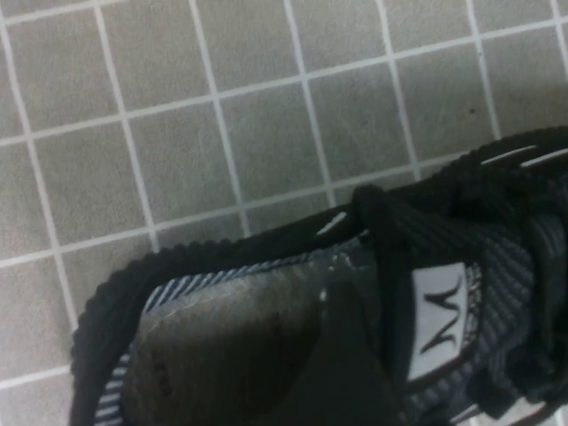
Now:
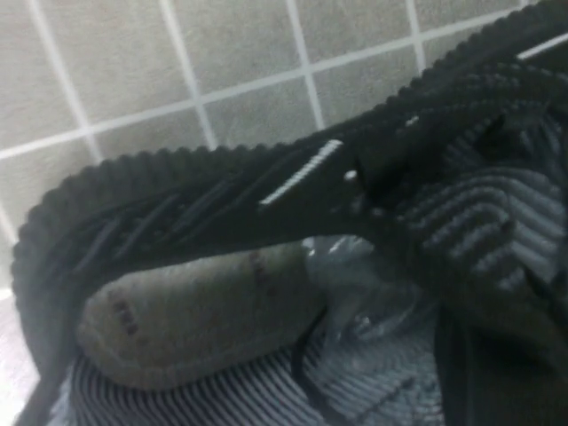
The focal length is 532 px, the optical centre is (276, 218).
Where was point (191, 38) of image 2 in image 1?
[240, 160]
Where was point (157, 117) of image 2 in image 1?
[208, 219]
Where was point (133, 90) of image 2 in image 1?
[192, 198]
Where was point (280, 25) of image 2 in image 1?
[308, 153]
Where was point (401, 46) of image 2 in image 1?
[403, 171]
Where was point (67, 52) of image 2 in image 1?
[145, 168]
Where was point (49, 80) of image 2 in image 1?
[128, 187]
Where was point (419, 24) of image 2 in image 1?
[416, 155]
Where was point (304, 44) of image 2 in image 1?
[327, 167]
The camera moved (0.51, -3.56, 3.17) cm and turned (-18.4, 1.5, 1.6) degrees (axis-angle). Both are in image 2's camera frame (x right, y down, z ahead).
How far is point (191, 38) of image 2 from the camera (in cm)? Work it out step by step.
Match in image 1: (240, 160)
Lens distortion: small
Without the rotation = (240, 160) rotated by (18.4, -1.5, -1.6) degrees = (218, -25)
Parallax in y = -25 - 38 = -63 px
Pixels from centre = -25 - 218 = -243 px
Depth = (focal length · move down - pixels from centre · move ahead) / parallax = (532 · (-3.56) - (-243) · 3.17) / (-63) = (-1893.92 - (-770.31)) / (-63) = -1123.61 / (-63) = 17.8 cm
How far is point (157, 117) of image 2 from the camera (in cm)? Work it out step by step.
Match in image 1: (208, 219)
Lens distortion: small
Without the rotation = (208, 219) rotated by (18.4, -1.5, -1.6) degrees = (187, 44)
Parallax in y = 44 - 117 = -73 px
Pixels from centre = 44 - 218 = -174 px
Depth = (focal length · move down - pixels from centre · move ahead) / parallax = (532 · (-3.56) - (-174) · 3.17) / (-73) = (-1893.92 - (-551.58)) / (-73) = -1342.34 / (-73) = 18.4 cm
